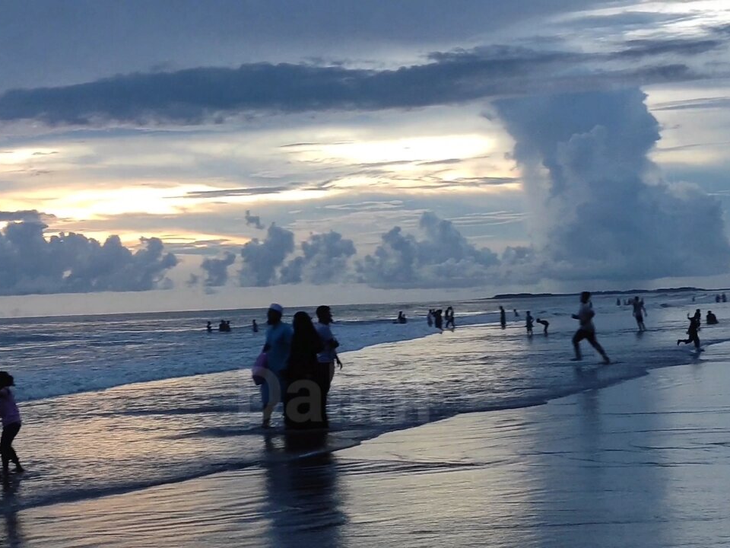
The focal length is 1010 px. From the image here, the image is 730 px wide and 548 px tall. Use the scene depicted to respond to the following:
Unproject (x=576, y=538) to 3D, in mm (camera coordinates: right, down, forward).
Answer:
(1457, 1820, 7044)

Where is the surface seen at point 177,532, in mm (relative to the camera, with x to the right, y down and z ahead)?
(-1449, 1996, 7797)

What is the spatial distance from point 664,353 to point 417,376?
27.9 ft

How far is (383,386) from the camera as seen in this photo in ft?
72.1

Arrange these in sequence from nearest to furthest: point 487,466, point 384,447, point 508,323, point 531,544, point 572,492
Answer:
1. point 531,544
2. point 572,492
3. point 487,466
4. point 384,447
5. point 508,323

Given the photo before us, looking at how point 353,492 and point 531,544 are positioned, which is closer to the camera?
point 531,544

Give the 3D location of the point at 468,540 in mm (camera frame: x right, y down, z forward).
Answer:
(722, 1858, 7100)

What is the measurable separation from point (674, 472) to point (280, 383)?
637cm

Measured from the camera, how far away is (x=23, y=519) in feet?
28.6

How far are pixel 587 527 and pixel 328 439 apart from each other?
6248 mm

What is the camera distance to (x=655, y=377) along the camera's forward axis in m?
20.4

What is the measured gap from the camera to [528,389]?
1953cm

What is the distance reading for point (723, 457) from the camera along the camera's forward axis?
1013 centimetres

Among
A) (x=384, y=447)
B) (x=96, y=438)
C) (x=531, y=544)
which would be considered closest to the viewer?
(x=531, y=544)

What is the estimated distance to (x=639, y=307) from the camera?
46910 millimetres

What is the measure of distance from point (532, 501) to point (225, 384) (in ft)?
55.9

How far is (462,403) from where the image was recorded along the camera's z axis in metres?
17.4

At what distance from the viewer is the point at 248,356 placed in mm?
38025

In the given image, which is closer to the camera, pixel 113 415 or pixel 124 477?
pixel 124 477

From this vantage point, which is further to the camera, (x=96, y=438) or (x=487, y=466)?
(x=96, y=438)

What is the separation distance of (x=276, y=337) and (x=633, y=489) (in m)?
6.50

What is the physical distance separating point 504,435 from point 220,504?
473 cm

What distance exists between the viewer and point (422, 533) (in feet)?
24.2
